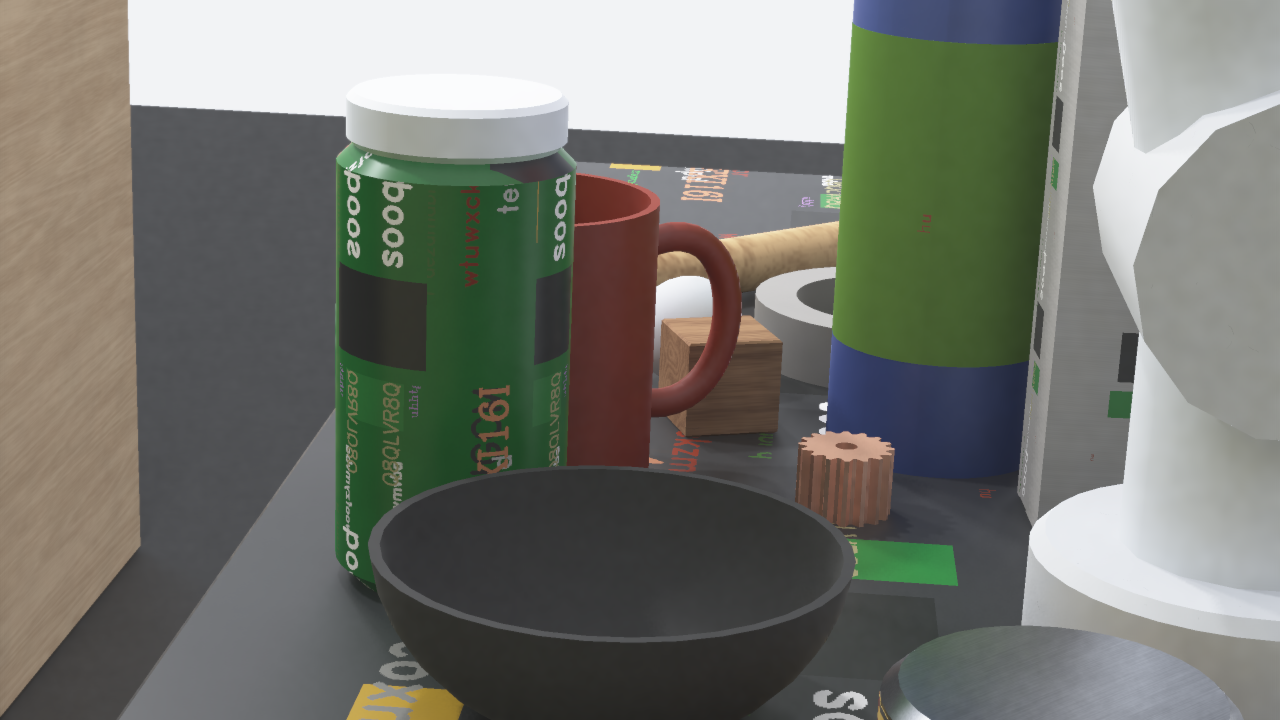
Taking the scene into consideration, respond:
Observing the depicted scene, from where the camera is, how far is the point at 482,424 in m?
0.64

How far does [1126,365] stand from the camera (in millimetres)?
719

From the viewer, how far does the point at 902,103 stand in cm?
75.9

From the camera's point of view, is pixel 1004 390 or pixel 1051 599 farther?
pixel 1004 390

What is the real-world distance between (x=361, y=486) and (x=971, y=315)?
23.0 cm

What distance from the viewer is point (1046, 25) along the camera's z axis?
75.1 centimetres

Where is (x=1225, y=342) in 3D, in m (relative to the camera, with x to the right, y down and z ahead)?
(0.146, -0.004, 0.571)

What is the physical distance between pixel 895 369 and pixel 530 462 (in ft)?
0.58

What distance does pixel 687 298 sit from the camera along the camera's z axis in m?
0.86

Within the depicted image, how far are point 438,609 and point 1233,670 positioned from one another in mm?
205

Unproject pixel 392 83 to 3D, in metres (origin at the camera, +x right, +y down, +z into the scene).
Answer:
(-0.071, -0.079, 0.656)

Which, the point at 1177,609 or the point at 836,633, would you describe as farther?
the point at 836,633

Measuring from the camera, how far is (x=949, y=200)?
2.495 feet

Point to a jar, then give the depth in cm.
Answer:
(448, 290), 62.9 cm

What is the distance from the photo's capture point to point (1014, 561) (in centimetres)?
71.4

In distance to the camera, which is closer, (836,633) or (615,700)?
(615,700)

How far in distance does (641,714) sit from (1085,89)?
0.26 meters

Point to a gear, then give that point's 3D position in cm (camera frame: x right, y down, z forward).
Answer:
[845,477], at (6.6, 3.8, 73.2)

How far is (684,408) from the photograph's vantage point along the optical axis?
0.78 metres
